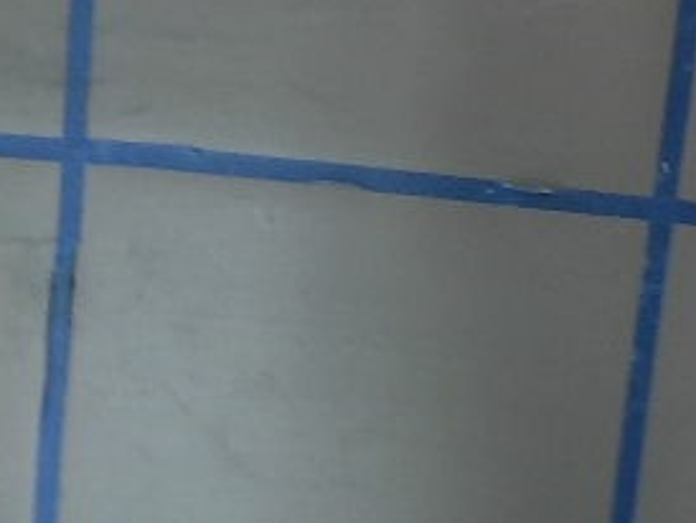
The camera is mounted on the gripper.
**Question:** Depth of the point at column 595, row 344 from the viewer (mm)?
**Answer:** About 488 mm

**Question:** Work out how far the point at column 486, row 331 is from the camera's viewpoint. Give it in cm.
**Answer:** About 48.8 cm

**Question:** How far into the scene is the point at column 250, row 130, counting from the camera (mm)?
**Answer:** About 477 mm

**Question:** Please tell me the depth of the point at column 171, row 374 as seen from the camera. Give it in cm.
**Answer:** About 49.0 cm

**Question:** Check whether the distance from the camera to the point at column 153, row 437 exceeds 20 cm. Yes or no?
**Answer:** Yes

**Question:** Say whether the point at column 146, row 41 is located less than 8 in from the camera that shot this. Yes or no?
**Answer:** No

